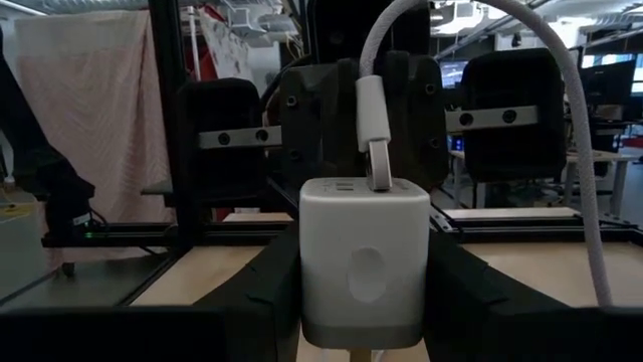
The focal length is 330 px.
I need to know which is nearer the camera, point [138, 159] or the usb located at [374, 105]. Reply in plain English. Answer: Depth-wise, of point [138, 159] and the usb located at [374, 105], the nearer is the usb located at [374, 105].
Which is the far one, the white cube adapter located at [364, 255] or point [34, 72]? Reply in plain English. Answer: Of the white cube adapter located at [364, 255] and point [34, 72], the more distant from the viewpoint is point [34, 72].
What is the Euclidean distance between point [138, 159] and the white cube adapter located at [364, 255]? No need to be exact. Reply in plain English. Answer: Going straight from point [138, 159] to the white cube adapter located at [364, 255] covers 217 cm.
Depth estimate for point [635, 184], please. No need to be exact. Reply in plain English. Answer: The distance between the lens and point [635, 184] is 335 cm.
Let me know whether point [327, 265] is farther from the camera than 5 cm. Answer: Yes
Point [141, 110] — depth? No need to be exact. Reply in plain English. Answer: The camera's distance to point [141, 110] comes out to 187 cm.
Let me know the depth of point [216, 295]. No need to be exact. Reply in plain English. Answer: Point [216, 295] has a depth from the camera of 6 cm.
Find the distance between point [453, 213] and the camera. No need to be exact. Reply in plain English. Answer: The camera is separated from point [453, 213] by 64 cm.
